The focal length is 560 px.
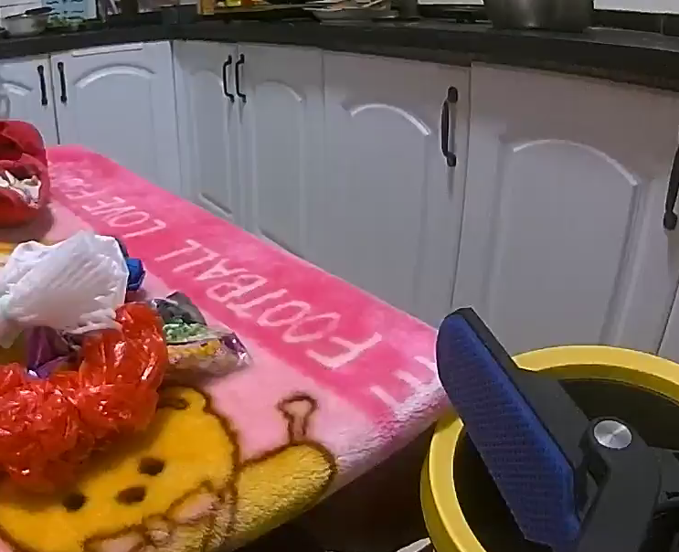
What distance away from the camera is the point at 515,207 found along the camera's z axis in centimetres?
82.9

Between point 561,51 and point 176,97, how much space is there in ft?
4.65

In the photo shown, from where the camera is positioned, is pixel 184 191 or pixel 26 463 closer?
pixel 26 463

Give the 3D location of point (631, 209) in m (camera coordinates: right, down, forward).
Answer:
(0.391, -0.065, 0.669)

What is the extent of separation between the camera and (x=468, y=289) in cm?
96.0

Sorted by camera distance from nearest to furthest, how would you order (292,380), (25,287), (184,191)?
(25,287) → (292,380) → (184,191)

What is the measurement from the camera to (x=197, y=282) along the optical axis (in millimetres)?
464

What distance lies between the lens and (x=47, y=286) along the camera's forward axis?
283 millimetres

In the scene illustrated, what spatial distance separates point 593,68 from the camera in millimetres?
636

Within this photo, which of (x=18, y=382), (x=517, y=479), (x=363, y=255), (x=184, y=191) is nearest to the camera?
(x=517, y=479)

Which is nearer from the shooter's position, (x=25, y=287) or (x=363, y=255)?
(x=25, y=287)

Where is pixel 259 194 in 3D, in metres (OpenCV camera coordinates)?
(-0.218, -0.222, 1.500)

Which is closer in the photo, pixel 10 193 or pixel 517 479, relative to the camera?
pixel 517 479

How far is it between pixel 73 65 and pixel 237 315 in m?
1.48

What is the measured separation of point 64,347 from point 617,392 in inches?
16.98

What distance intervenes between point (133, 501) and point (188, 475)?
0.106 feet

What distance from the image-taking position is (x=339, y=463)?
303mm

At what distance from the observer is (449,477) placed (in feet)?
1.10

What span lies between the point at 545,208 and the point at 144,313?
2.098 ft

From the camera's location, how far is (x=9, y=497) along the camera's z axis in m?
0.24

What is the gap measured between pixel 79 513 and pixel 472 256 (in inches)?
30.97

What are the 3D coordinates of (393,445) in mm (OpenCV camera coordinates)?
(36, 103, 331)

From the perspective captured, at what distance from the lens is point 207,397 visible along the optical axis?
332mm
